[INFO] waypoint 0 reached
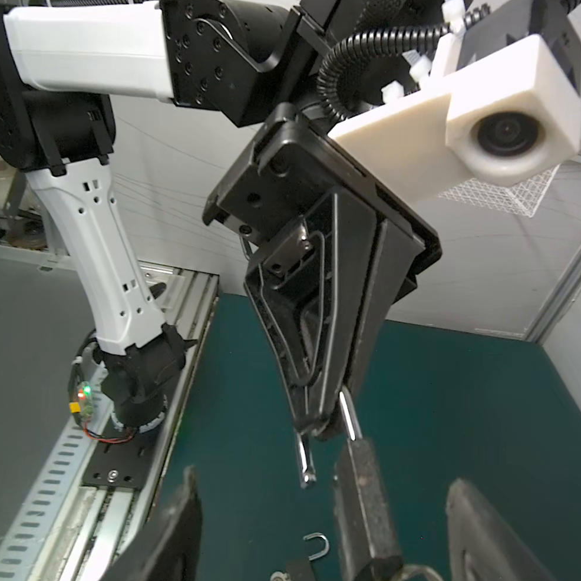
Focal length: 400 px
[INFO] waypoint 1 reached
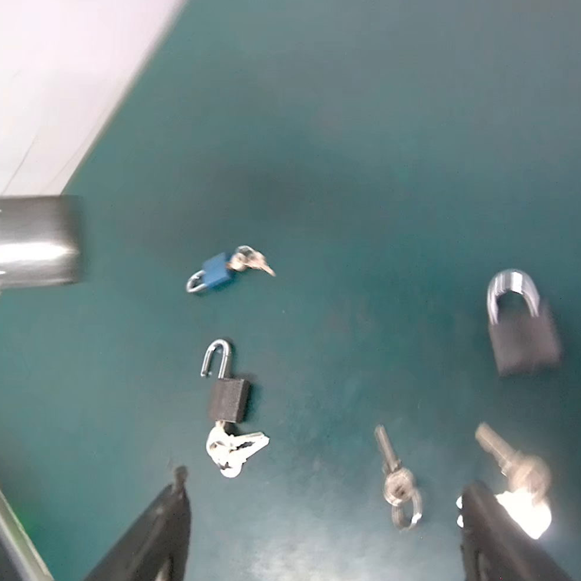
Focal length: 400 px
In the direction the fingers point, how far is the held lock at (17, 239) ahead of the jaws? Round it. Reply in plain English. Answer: 3 inches forward.
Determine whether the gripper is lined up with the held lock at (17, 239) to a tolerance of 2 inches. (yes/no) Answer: no
